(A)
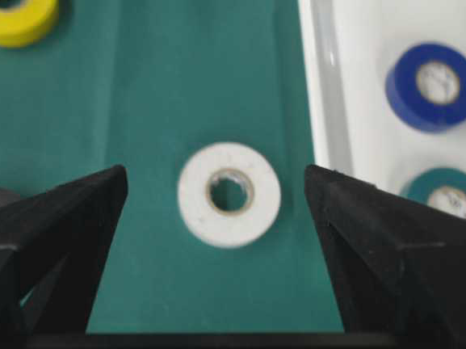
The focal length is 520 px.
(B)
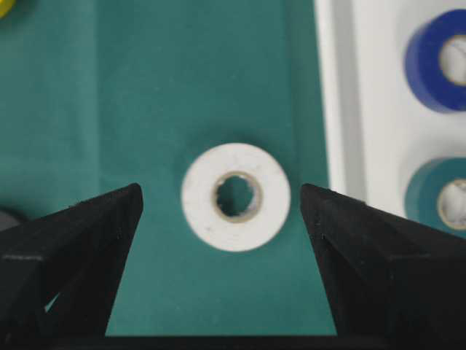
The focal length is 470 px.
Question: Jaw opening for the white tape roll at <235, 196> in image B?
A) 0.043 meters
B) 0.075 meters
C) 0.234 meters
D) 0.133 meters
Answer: B)

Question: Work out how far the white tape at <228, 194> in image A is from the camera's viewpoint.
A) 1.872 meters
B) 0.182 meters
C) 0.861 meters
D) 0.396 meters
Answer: D)

